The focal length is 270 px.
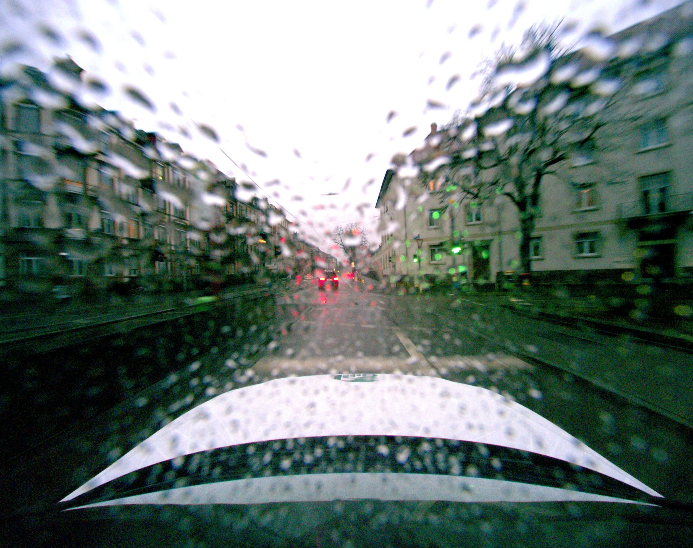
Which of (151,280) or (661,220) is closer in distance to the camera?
(661,220)

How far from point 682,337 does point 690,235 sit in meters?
16.7

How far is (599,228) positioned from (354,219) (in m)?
37.4

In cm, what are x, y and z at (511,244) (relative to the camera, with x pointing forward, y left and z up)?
(1990, -1238, 218)

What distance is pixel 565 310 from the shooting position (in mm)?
7921

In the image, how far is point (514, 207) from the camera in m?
19.7

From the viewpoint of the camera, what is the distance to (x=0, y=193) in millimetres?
20277

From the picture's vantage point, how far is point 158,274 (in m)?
31.0

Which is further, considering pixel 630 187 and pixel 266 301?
pixel 630 187

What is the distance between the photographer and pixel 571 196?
17.7 meters

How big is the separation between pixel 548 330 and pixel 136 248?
34153mm

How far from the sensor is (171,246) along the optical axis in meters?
33.1

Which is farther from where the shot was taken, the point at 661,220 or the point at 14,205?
the point at 14,205

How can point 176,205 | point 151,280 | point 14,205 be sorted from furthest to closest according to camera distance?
point 151,280 > point 14,205 > point 176,205

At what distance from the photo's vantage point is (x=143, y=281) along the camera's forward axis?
26.1 meters

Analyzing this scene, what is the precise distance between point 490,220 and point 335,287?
13935 mm

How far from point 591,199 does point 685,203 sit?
4.07 m

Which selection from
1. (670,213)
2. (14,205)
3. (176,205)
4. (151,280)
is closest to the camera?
(176,205)

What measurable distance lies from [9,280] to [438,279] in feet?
108

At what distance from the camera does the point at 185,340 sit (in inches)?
159

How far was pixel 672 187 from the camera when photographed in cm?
1474

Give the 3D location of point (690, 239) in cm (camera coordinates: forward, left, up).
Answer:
(1434, -1896, 186)

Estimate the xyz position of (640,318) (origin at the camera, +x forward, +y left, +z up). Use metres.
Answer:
(6.26, -7.00, -1.05)
